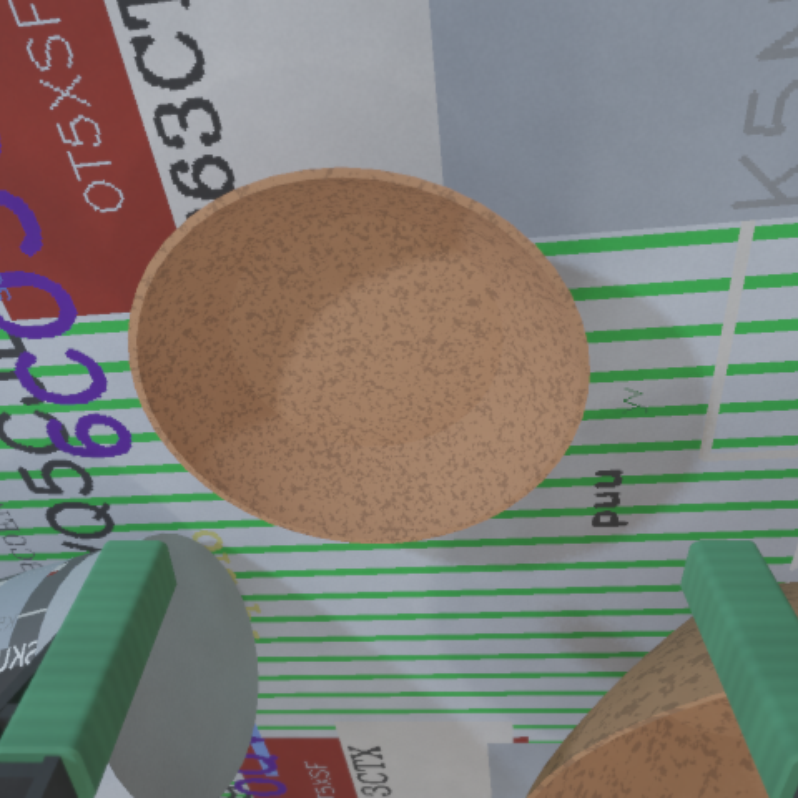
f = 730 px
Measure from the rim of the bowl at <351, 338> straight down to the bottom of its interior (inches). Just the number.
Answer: 0.7
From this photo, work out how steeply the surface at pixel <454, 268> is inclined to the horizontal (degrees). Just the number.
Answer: 0
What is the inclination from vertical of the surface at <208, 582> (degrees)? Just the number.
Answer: 0
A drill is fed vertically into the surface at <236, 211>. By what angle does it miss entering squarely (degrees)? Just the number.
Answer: 55
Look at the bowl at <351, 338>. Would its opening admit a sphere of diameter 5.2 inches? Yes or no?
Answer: No.
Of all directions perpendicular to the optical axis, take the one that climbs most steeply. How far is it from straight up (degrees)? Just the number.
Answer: 52
